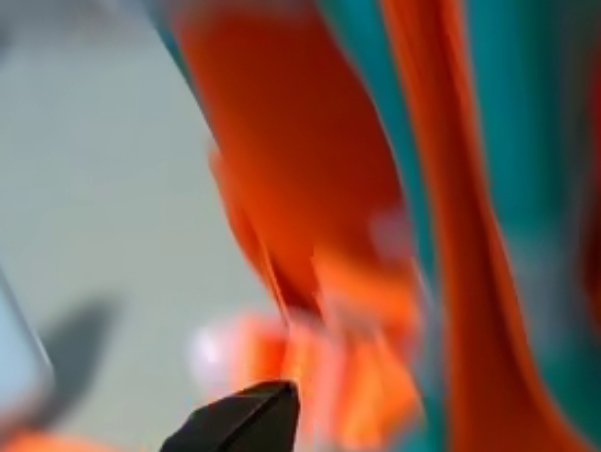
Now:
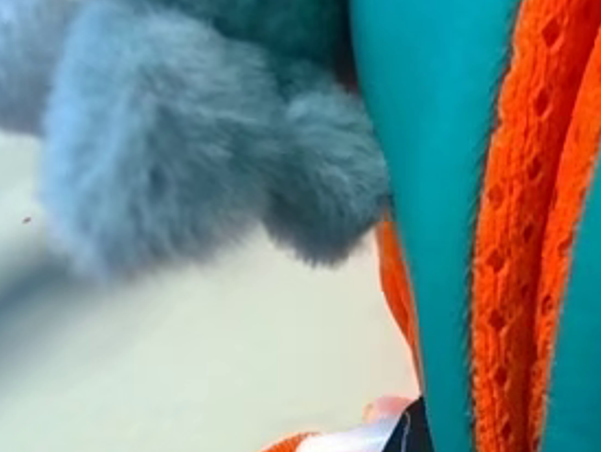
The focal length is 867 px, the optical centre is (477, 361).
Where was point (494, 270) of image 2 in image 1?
moved
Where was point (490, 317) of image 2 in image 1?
moved
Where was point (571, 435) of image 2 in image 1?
moved
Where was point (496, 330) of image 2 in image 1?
moved
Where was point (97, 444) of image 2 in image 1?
out of view
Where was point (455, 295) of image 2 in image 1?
moved
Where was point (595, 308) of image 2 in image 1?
moved
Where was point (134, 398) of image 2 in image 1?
out of view
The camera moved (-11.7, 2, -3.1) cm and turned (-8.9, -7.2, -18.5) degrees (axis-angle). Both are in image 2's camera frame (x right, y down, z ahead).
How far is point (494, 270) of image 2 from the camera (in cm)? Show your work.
Same point in image 1: it moved, so can't triangulate
Estimated depth: about 6.9 cm
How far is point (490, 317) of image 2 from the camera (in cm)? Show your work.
Same point in image 1: it moved, so can't triangulate
Estimated depth: about 7.1 cm
